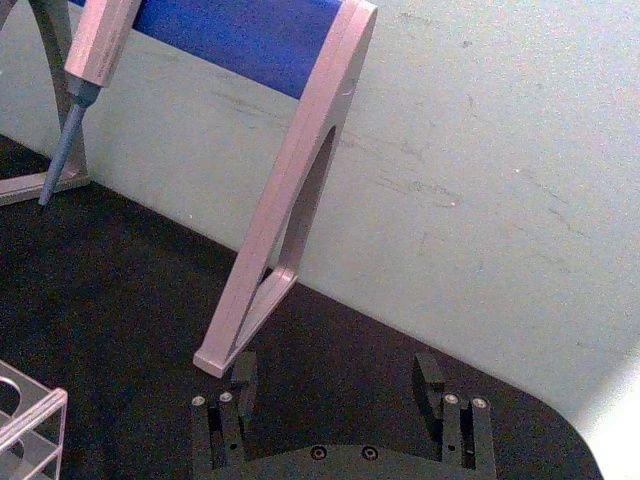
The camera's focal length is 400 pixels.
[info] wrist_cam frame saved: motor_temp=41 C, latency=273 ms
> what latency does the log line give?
the log gives a latency of 273 ms.
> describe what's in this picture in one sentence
a gripper's dark jaws point over a black surface toward a pale pinkish-grey frame with a blue panel and a pipette-like tool hanging from it, with a light grey wall behind and part of a rack at the lower left.
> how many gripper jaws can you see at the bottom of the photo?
there are two gripper jaws.
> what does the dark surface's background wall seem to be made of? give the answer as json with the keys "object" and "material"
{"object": "background wall", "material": "looks like a painted or coated hard panel, exact material unclear"}
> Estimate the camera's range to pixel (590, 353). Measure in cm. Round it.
39
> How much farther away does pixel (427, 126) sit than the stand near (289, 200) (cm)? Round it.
10
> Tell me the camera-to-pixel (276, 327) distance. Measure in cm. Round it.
37
